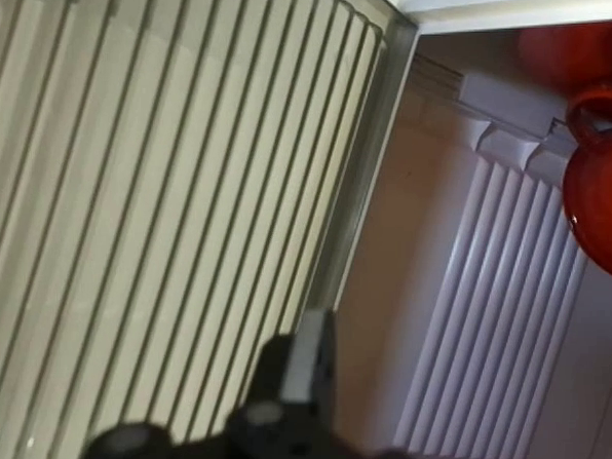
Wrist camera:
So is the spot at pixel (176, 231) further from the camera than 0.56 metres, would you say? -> No
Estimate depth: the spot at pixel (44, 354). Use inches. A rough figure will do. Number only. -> 9
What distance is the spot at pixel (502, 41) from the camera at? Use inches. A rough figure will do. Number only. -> 14
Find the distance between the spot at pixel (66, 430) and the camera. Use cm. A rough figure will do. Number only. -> 24
